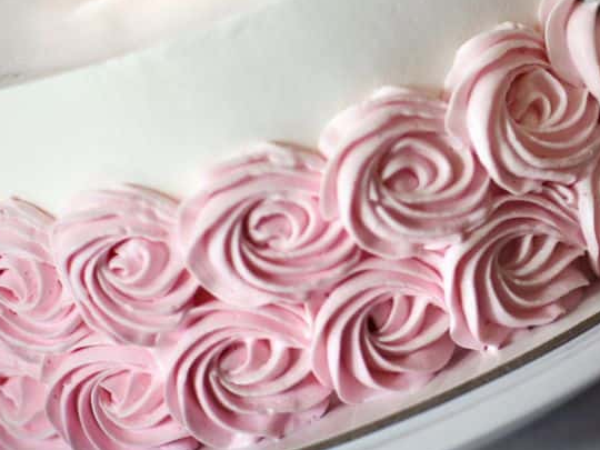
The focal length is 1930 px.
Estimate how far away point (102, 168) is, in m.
0.472
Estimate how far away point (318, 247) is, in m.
0.468
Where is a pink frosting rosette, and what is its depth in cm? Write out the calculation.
Position in the image: (263, 229)
Edges: (179, 209), (360, 253)
Span in the image = √((360 - 179)² + (253 - 209)²) = 186 px
Actual span ≈ 4.5 cm
Distance = focal length · actual span / span in the image = 1930 · 4.5 / 186 = 46.7 cm
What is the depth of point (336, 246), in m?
0.470
